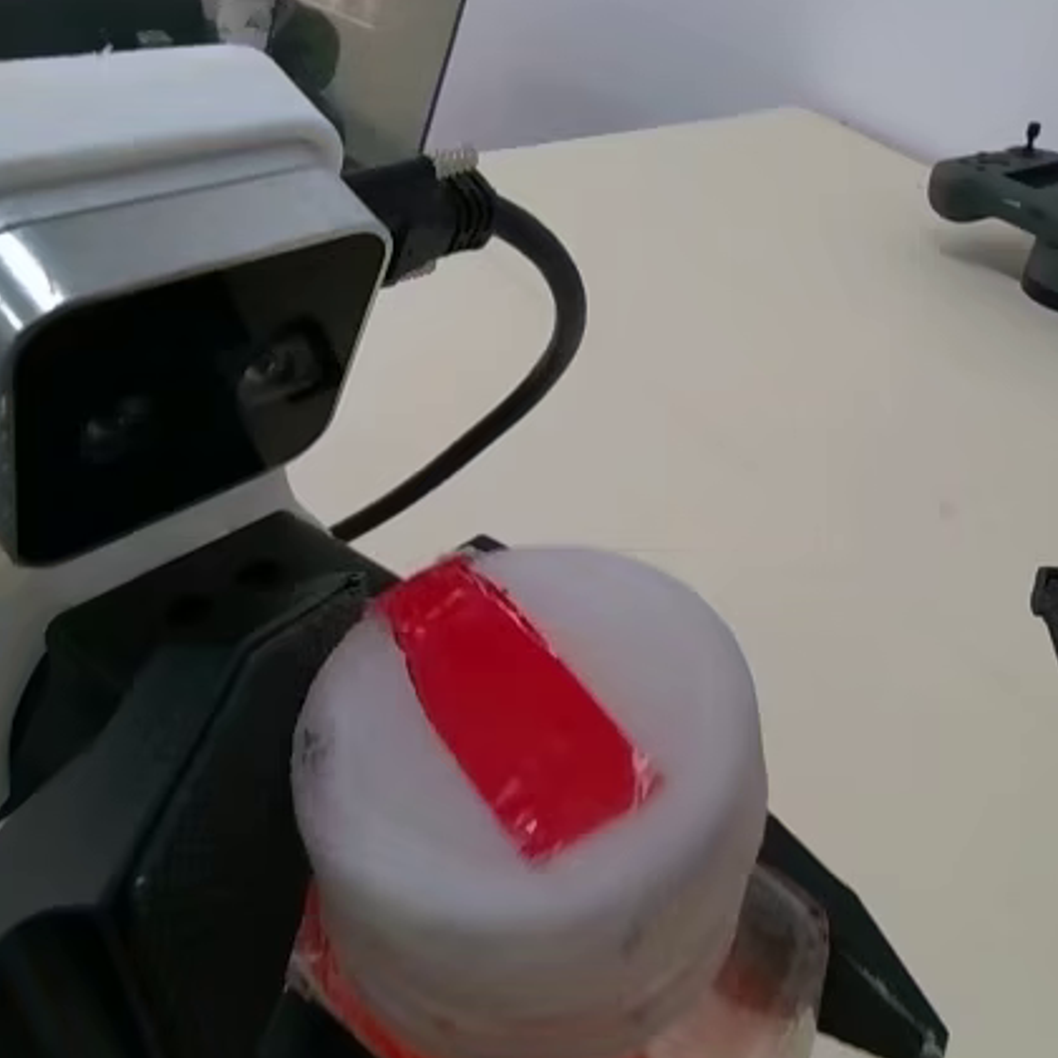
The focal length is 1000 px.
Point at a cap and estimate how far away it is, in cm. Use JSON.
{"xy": [527, 777], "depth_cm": 8.0}
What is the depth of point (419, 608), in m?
0.09
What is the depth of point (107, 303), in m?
0.09
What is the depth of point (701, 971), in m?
0.09
